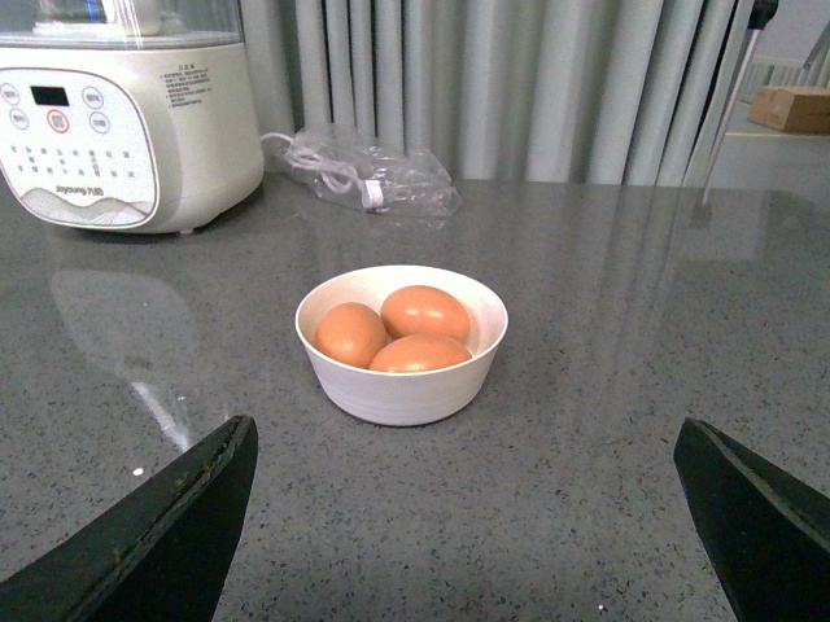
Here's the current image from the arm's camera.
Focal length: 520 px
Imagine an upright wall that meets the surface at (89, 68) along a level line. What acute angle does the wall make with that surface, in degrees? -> 26
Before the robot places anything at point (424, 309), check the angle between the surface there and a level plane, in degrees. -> 31
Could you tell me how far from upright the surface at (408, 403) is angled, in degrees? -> 16
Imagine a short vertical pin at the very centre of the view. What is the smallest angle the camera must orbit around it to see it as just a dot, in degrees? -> 60
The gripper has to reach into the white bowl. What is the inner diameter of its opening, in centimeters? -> 11.2
